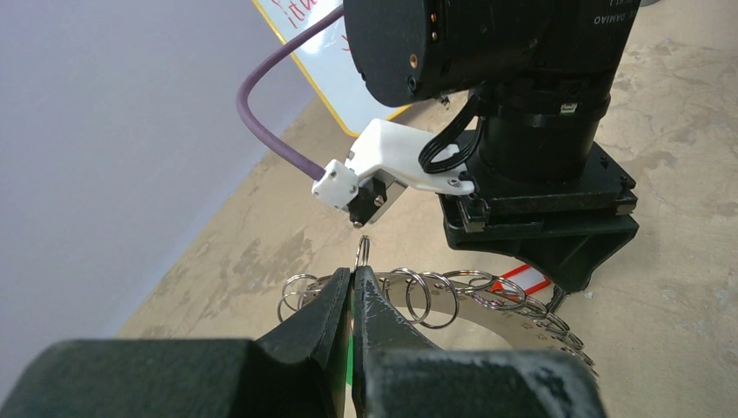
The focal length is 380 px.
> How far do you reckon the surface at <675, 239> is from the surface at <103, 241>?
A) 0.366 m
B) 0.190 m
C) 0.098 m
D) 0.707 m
D
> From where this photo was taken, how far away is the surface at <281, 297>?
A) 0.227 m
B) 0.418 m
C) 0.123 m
B
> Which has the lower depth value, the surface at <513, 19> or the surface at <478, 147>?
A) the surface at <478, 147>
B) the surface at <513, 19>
B
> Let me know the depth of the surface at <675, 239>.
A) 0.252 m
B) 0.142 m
A
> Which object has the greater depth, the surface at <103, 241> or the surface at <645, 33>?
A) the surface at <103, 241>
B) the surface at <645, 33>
A
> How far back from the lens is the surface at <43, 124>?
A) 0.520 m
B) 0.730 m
A
